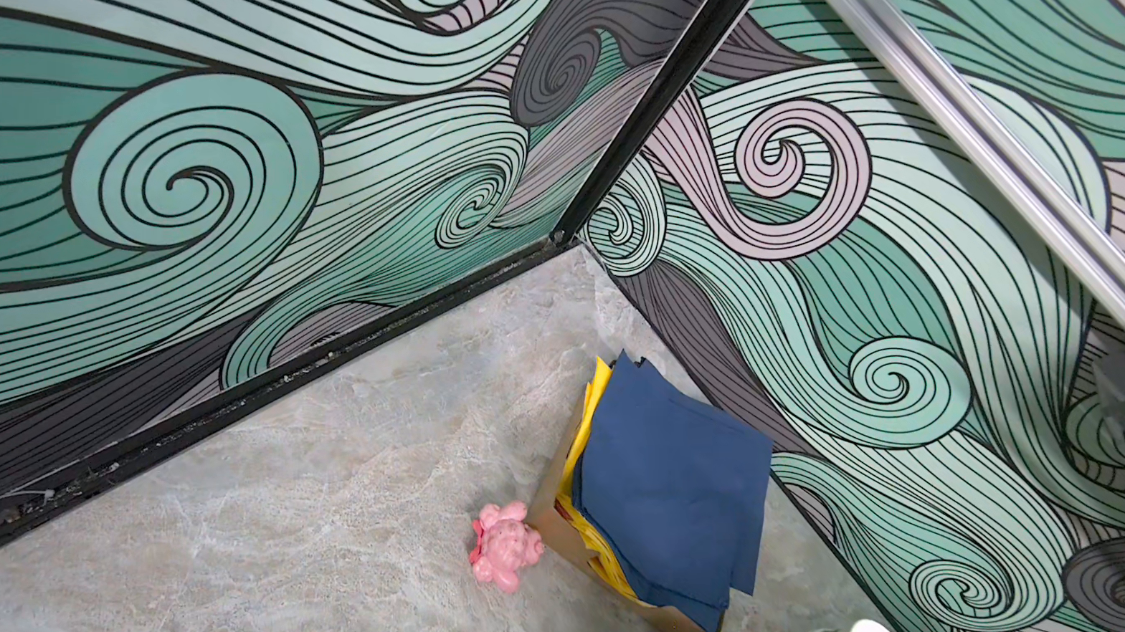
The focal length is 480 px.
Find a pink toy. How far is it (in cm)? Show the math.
Position in the image: (508, 549)
Opposite edges: (475, 530), (539, 558)
Size in pixels = sqrt((539 - 475)^2 + (558 - 530)^2) = 70 px
True size ≈ 6.6 cm
Distance from the camera = focal length * true size / size in pixels = 480 * 6.6 / 70 = 45.3 cm
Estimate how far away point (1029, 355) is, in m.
0.51
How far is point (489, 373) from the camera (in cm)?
54.8
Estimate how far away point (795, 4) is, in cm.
50.7
